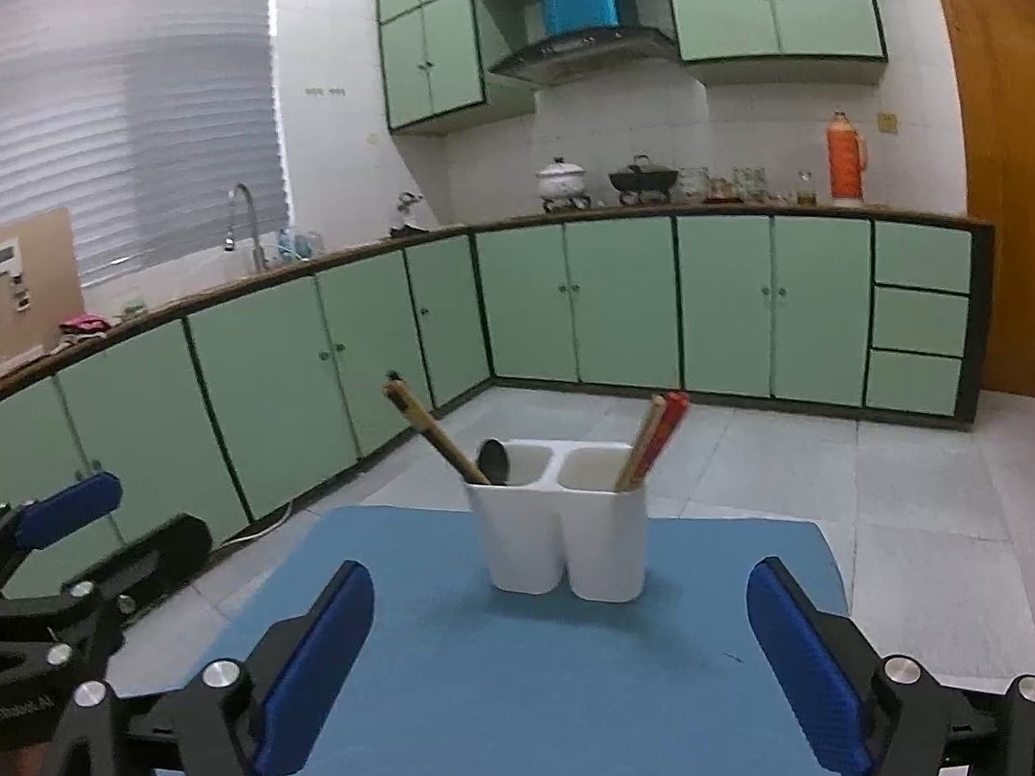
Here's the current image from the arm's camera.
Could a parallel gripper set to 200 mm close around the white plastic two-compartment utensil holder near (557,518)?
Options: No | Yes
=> Yes
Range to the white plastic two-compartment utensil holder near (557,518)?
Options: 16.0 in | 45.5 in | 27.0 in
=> 16.0 in
